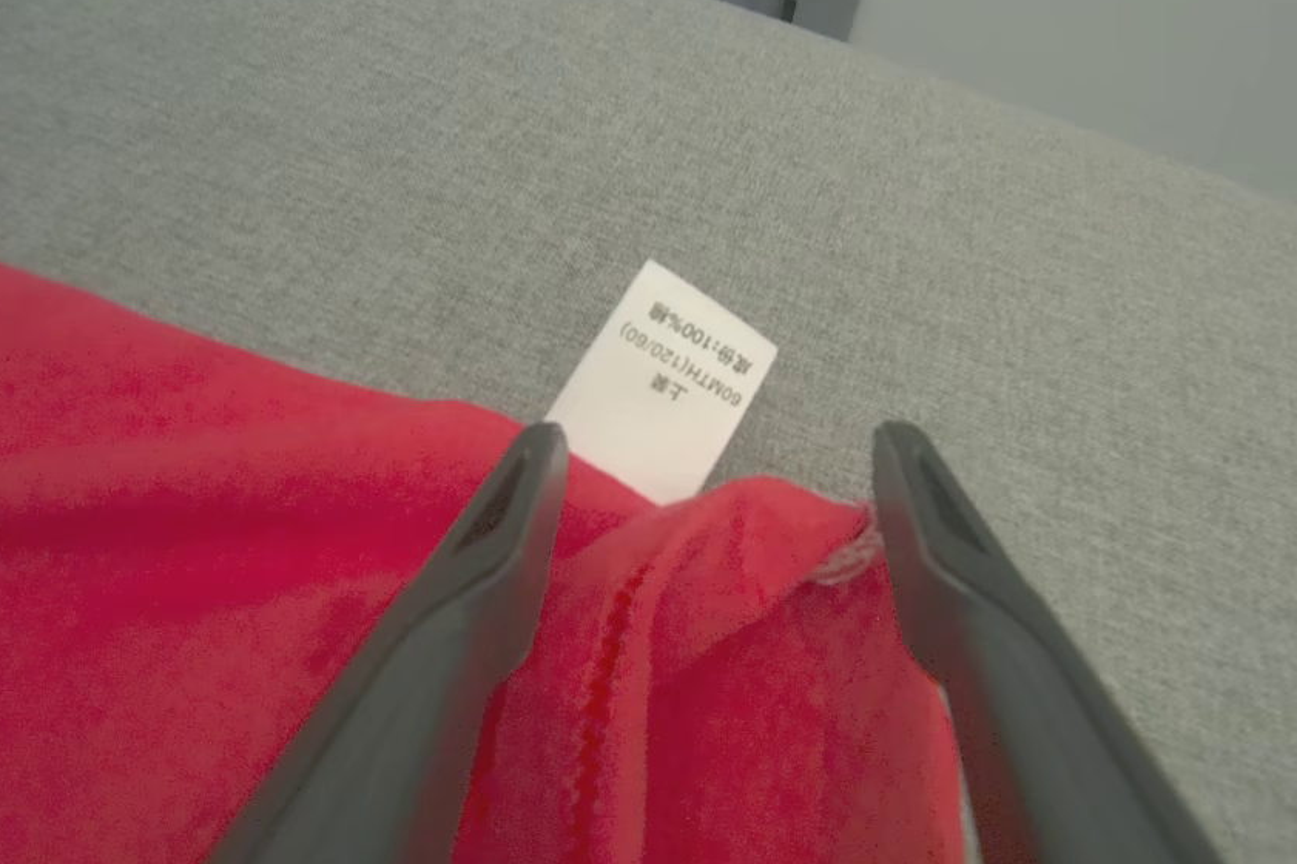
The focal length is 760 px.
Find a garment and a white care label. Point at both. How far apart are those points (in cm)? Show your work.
Garment: pixel (77, 522), depth ≈ 9.7 cm
White care label: pixel (674, 367), depth ≈ 11.4 cm
Difference in the image plane ≈ 7.9 cm
Depth difference = 11.4 - 9.7 = 1.7 cm
Total distance = √(difference in the image plane² + depth difference²) = √(7.9² + 1.7²) = 8.1 cm
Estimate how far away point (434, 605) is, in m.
0.075
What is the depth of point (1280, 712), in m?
0.117
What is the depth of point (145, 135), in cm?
15.0
